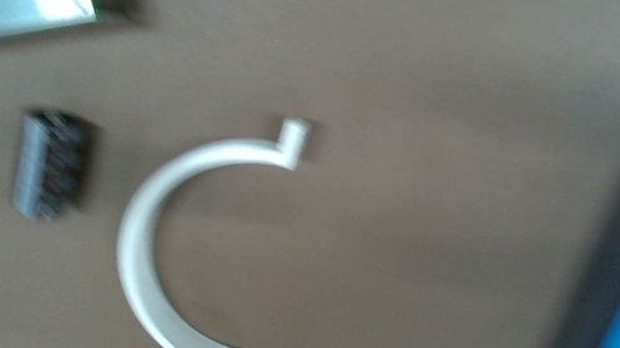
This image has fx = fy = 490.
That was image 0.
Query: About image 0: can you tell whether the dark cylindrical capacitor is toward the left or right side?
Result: left
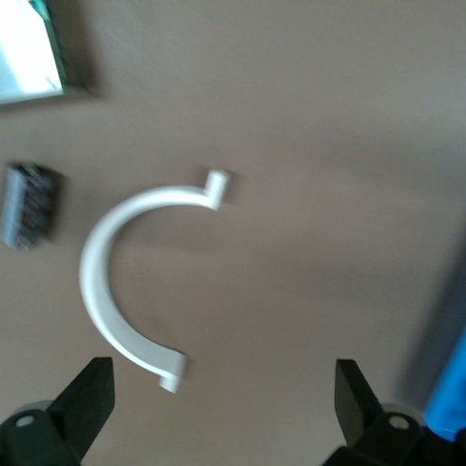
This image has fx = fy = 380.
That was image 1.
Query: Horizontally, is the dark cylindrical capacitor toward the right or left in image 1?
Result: left
